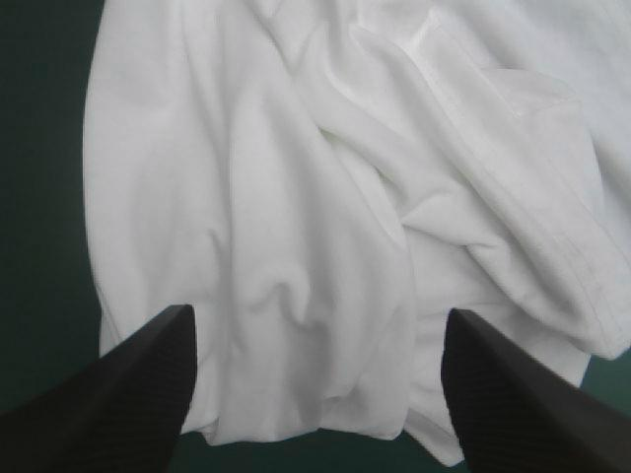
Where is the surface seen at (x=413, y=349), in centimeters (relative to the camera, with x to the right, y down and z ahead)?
(4.5, 6.1, 22.1)

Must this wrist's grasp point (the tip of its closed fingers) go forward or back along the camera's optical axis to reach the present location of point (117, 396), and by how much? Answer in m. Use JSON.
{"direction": "back", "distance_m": 0.043}

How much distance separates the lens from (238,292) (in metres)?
0.237

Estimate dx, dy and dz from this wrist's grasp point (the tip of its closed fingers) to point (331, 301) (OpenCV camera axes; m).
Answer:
(0.007, 0.008, 0.099)

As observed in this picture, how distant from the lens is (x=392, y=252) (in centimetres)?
21.2

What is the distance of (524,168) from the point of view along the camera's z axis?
0.687 feet

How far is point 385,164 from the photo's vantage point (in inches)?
8.94

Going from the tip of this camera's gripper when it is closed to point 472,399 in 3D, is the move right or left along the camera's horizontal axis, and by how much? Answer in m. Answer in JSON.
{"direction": "right", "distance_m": 0.032}

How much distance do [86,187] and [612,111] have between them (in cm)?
25.3

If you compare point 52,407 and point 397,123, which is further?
point 397,123

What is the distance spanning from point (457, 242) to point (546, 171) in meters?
0.047

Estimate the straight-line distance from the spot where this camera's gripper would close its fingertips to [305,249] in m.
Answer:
0.111

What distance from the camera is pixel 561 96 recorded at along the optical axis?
21.4 centimetres

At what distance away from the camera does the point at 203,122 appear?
24.6cm

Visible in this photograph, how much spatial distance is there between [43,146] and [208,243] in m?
0.105

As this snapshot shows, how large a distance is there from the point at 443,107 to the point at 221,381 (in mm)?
167

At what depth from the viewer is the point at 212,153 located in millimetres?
245

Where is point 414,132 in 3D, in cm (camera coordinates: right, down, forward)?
(4.7, -3.8, 22.7)

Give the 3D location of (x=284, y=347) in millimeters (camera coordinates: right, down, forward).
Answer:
(-14, 65, 236)

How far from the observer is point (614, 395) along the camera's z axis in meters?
0.218

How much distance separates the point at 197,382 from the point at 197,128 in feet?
0.411

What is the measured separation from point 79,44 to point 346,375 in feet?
0.706

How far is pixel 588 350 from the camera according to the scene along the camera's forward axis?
0.193m

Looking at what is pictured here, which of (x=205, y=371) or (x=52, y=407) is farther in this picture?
(x=205, y=371)
